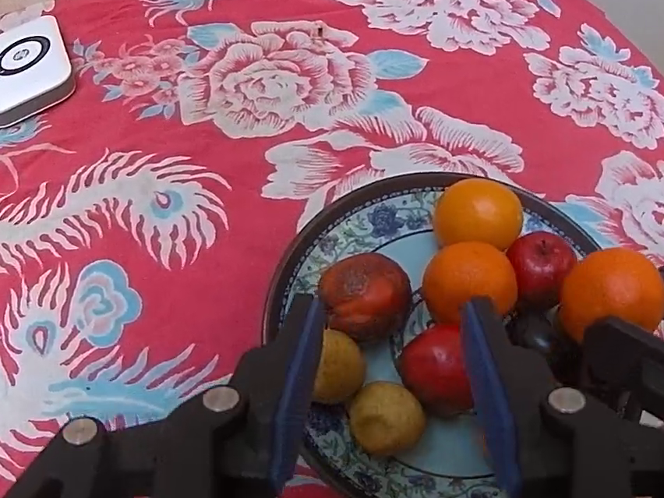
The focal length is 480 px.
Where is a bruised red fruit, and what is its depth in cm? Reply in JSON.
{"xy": [364, 294], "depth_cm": 15.2}
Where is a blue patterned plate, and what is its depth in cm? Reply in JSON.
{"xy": [331, 457], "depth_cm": 13.2}
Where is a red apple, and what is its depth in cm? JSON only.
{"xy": [436, 366], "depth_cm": 14.0}
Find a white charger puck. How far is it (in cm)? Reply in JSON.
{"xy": [25, 68], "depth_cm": 21.9}
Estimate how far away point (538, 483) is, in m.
0.064
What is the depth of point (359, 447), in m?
0.140
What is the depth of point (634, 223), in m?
0.233
